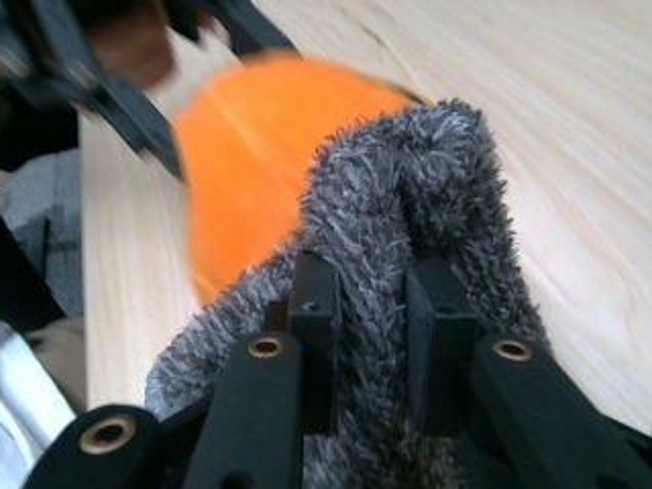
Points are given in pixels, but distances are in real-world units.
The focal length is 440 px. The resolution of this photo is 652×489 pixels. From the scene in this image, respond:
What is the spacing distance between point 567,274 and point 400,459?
16.4 centimetres

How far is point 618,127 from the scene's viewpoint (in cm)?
25.8

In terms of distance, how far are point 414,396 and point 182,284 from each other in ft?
0.67

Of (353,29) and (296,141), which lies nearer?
(296,141)

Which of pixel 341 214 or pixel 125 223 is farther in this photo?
pixel 125 223

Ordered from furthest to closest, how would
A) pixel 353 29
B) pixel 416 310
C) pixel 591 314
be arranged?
pixel 353 29
pixel 591 314
pixel 416 310

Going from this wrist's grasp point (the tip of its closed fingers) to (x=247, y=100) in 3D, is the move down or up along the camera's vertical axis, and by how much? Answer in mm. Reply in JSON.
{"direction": "up", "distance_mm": 47}

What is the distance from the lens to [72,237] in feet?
4.42

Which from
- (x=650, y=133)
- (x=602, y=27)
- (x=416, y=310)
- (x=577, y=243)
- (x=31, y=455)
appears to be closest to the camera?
(x=416, y=310)

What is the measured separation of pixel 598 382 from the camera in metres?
0.18

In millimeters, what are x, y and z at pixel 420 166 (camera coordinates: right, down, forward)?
(19, -15, 88)

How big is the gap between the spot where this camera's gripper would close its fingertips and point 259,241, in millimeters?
26

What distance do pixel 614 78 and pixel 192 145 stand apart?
0.922 feet

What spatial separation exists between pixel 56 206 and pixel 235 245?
1.60 metres

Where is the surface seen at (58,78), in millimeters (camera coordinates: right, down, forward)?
(-93, -57, 151)

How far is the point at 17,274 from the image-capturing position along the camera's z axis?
463 millimetres

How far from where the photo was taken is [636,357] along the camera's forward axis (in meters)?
0.18

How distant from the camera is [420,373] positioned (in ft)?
0.25

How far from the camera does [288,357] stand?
0.07 m

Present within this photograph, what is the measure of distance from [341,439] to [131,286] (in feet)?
0.71

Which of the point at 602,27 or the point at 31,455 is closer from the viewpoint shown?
the point at 31,455

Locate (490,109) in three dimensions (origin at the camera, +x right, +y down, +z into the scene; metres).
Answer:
(0.107, -0.089, 0.290)

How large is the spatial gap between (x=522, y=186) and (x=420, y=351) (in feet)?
0.66

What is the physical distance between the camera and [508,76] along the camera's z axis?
1.006 feet

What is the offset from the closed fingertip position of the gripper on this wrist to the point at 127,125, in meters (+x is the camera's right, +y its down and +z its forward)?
(-0.074, -0.047, 0.035)

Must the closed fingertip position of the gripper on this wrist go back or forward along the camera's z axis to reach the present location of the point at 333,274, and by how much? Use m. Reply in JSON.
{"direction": "back", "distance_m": 0.028}

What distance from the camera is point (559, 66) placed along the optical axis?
302mm
